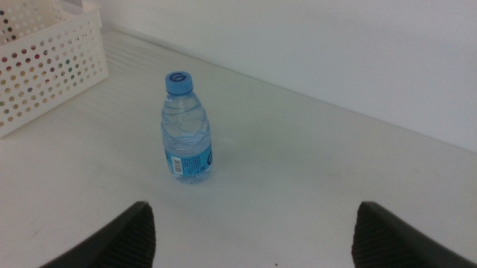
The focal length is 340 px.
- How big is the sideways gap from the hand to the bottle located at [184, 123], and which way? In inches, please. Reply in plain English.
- Measured left/right from the fingertips, the bottle located at [184, 123] sits 3 in left.
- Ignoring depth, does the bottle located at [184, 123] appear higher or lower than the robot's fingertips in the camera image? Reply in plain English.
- In the camera image, the bottle located at [184, 123] appears higher than the robot's fingertips.
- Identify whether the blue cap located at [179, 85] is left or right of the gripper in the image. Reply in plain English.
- The blue cap located at [179, 85] lies to the gripper's left.
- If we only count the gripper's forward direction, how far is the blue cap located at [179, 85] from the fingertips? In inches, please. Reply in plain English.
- The axial distance from the jaws to the blue cap located at [179, 85] is 11 in.
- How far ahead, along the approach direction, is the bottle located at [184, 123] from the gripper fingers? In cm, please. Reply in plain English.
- The approach depth from the fingertips to the bottle located at [184, 123] is about 29 cm.
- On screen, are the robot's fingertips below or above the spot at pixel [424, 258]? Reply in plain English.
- In the photo, the robot's fingertips are above the spot at pixel [424, 258].
